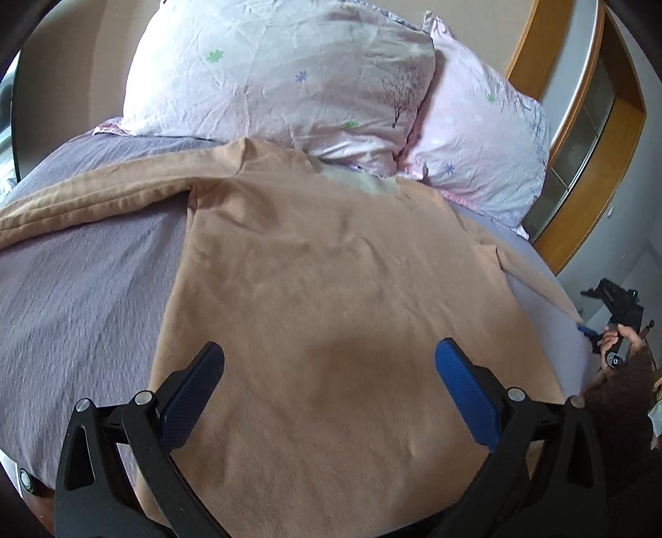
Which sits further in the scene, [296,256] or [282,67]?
[282,67]

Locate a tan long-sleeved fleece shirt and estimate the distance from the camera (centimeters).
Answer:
(331, 298), 18.8 centimeters

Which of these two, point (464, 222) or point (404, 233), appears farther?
point (464, 222)

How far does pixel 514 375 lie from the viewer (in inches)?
7.51

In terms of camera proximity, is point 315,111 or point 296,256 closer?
point 296,256

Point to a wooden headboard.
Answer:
(543, 51)

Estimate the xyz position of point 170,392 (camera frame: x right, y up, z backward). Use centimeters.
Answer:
(-5.3, -4.1, -6.6)

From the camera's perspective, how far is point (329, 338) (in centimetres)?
16.2

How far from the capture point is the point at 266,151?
32.4 centimetres

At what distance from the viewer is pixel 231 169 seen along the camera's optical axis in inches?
10.52

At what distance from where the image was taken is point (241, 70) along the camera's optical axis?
0.857 ft

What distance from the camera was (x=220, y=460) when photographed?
0.087m

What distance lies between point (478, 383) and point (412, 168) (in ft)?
1.555

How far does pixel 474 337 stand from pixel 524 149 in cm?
50.7

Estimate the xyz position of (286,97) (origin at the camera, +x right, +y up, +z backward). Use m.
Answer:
(-0.063, 0.247, -0.304)

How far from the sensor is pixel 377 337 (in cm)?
17.6

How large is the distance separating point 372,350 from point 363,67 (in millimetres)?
397

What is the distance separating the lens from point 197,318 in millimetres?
134

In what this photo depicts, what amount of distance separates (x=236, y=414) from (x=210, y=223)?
148 millimetres
